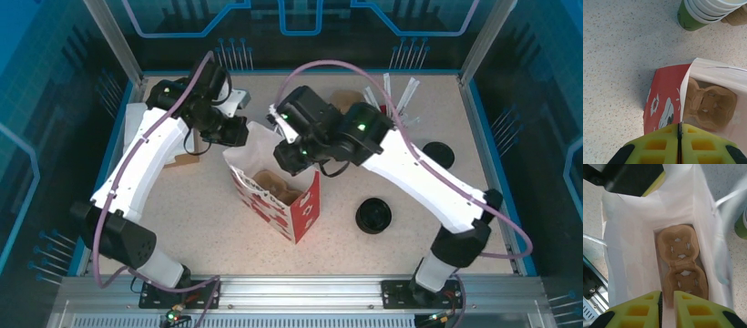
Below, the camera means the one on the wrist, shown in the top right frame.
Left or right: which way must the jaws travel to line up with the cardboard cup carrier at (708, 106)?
right
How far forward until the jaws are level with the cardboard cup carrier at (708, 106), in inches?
8.7
